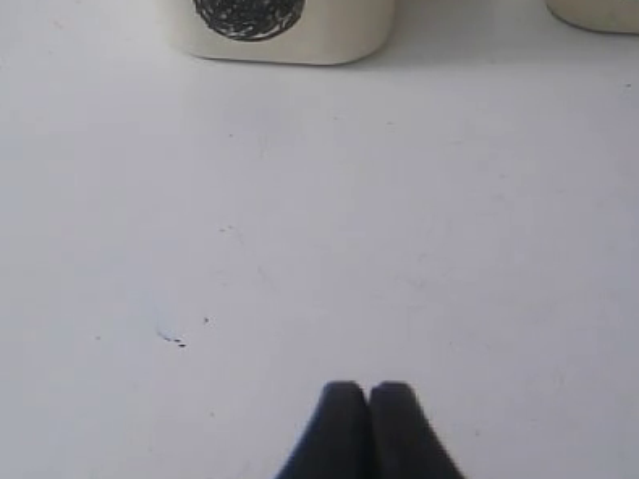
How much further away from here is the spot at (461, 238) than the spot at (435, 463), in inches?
The gap is 11.3 in.
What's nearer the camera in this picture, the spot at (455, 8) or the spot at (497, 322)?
It looks like the spot at (497, 322) is nearer.
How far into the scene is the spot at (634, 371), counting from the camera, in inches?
Looks like 12.4 in.
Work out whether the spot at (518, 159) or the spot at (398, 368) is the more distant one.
The more distant is the spot at (518, 159).
